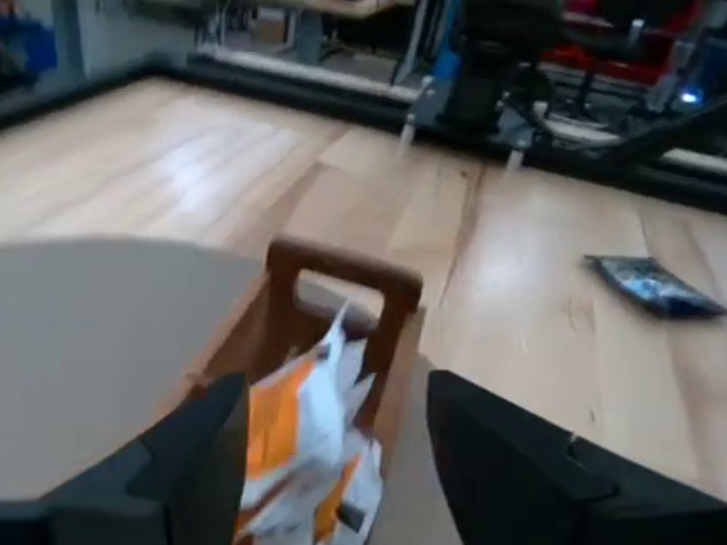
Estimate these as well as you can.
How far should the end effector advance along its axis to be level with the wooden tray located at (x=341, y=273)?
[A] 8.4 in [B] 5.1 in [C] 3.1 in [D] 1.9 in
B

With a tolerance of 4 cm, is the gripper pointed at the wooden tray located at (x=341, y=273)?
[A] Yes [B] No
A

